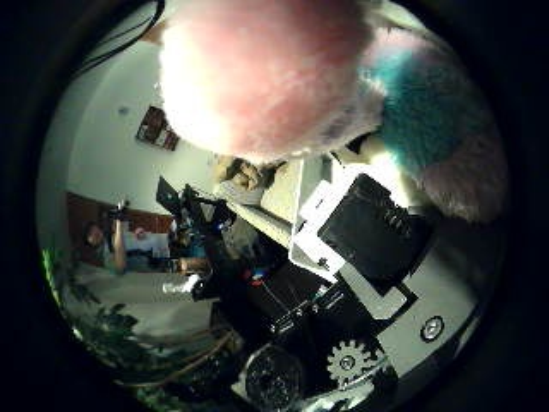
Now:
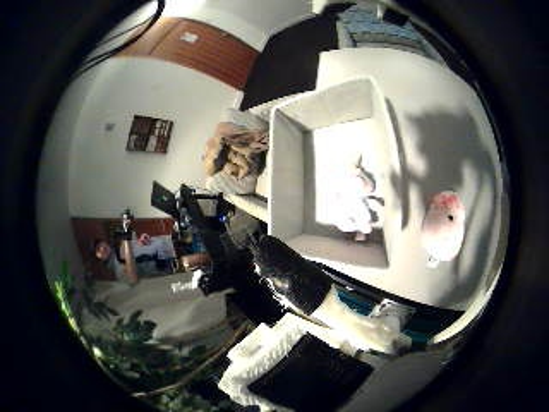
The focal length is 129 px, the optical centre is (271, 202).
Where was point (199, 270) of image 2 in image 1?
[196, 275]
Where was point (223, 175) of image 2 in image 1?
[232, 184]
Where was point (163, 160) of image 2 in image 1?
[170, 158]
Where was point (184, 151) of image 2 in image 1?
[192, 153]
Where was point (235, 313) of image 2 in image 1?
[220, 323]
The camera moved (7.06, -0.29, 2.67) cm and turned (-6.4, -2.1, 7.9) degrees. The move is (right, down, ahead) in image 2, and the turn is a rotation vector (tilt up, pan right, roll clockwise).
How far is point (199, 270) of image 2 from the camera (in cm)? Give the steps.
In image 1: (196, 275)
Lens distortion: too large to triangulate
Depth by eye ≈ 61.3 cm
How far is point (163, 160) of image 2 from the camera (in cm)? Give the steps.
In image 1: (170, 158)
Lens distortion: too large to triangulate
Depth by eye ≈ 160.9 cm
